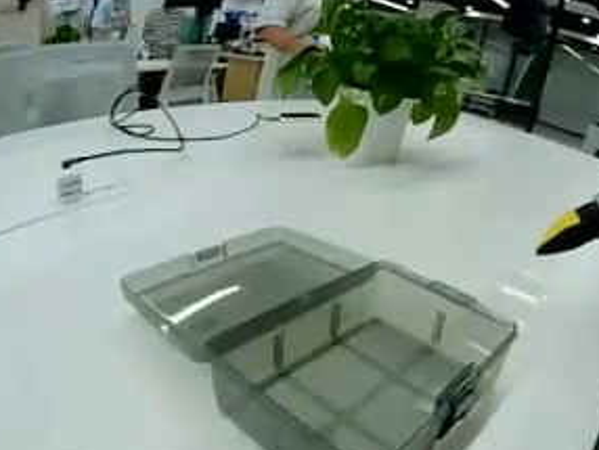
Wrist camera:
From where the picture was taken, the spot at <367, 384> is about 26.7 cm away.
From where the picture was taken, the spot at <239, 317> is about 28.2 cm away.
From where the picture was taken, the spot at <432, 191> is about 67.2 cm away.
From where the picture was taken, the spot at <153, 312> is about 27.8 cm away.
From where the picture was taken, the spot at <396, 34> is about 68.1 cm away.
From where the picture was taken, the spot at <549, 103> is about 505.1 cm away.
